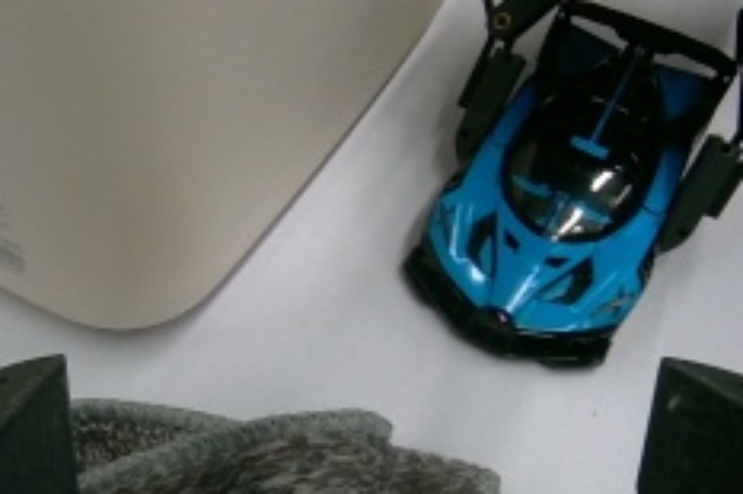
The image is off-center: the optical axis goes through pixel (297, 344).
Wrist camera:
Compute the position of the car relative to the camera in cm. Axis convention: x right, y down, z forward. (6.7, -2.4, 20.2)
